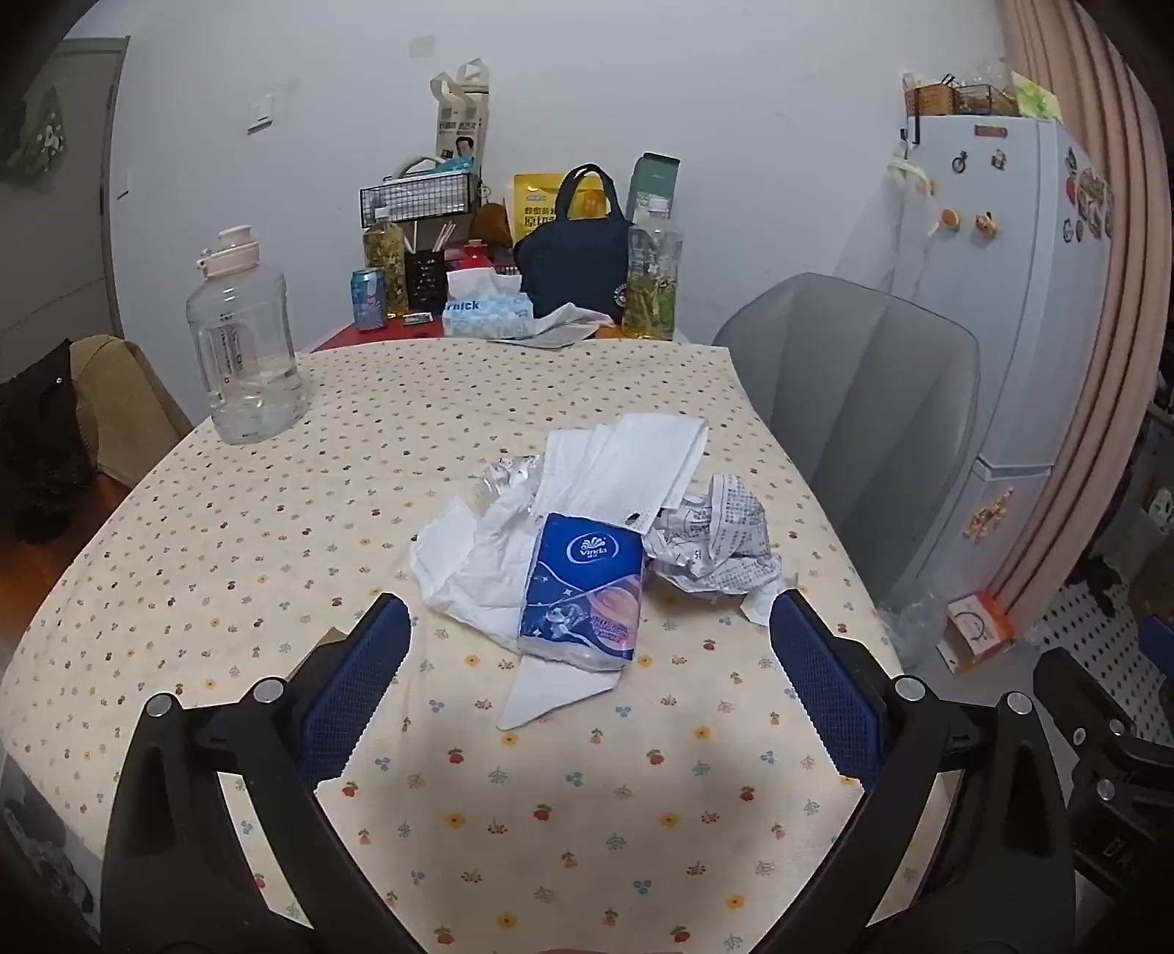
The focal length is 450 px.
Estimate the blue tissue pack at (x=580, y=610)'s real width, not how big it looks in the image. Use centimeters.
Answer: Around 5.4 centimetres, I'd say.
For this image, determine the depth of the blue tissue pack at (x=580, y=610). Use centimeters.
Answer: 19.4 centimetres from the camera.
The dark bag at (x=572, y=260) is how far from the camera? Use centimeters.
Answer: Depth: 70.6 centimetres.
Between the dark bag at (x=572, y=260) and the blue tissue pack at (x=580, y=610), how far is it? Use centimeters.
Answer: They're about 66.1 centimetres apart.
